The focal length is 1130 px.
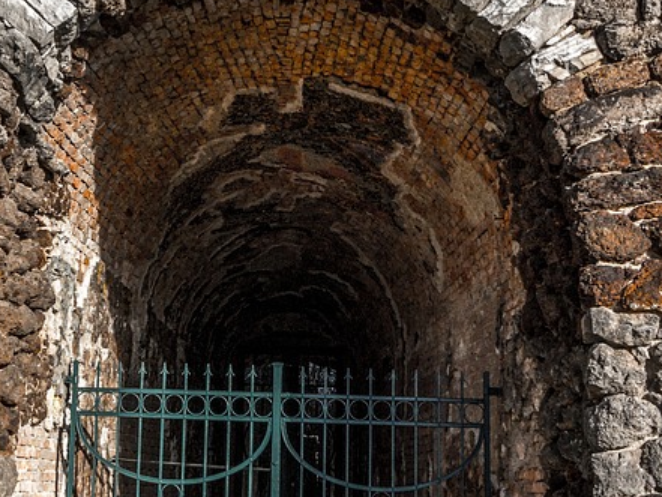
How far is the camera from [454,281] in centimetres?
894

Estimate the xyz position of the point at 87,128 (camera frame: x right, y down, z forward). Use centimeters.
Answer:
(-157, -78, 713)

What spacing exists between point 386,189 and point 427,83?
1.99 meters

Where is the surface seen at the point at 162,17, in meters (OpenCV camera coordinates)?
(-1.05, -1.44, 6.94)

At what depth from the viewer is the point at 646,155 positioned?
20.5 feet

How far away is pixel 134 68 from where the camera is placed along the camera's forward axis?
7.18 meters

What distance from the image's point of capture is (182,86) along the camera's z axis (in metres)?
7.64

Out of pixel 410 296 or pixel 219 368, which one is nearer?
pixel 410 296

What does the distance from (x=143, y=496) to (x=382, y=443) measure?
457 centimetres

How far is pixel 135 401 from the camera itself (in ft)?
32.7

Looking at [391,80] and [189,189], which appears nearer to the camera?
[391,80]

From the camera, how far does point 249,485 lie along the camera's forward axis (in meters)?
7.66

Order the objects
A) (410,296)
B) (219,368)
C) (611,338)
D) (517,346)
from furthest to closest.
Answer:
(219,368)
(410,296)
(517,346)
(611,338)

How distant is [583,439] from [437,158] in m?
2.63

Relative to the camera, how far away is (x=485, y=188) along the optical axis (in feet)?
24.9

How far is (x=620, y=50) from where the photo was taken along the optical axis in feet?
20.9

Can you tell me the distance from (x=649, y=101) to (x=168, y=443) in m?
6.06

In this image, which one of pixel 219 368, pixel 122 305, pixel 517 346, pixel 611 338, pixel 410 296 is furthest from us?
pixel 219 368

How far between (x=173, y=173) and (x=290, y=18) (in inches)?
75.8

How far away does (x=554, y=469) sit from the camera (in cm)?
643

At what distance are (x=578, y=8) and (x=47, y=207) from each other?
3251 mm

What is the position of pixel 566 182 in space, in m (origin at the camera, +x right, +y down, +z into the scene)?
(1.23, -0.35, 6.33)
